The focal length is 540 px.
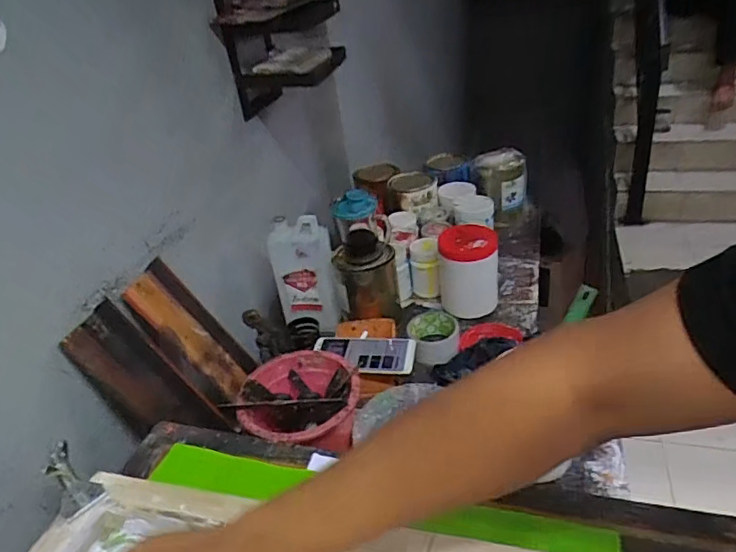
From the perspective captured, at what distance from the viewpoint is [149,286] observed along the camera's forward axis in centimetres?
71.0

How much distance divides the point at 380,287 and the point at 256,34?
50.1cm

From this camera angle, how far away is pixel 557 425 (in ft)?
0.987

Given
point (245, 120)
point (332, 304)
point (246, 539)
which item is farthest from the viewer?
point (245, 120)

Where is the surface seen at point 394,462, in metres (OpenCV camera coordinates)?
(0.016, 0.114, 0.329)

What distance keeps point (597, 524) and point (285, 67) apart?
800 millimetres

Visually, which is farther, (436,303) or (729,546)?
(436,303)

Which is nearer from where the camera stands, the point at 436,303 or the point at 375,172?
the point at 436,303

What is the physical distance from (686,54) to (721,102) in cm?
53.8

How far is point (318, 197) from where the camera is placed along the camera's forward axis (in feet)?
4.097

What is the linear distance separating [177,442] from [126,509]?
115 millimetres

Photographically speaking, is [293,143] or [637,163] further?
[637,163]

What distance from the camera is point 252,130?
3.494 feet

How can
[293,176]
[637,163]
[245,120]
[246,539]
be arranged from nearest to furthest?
[246,539] → [245,120] → [293,176] → [637,163]

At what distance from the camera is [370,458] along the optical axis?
1.096 feet

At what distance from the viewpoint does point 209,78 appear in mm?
997

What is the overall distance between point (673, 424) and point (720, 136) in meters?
2.535

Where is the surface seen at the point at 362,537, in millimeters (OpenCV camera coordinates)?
(-4, 164, 338)

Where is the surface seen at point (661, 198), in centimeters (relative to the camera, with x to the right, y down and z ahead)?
(129.2, -34.0, 236.6)

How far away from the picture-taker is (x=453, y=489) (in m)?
0.325

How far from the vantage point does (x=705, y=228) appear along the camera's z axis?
2506mm

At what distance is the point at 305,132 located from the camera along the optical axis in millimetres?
1051

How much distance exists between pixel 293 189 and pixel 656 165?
185.8 centimetres
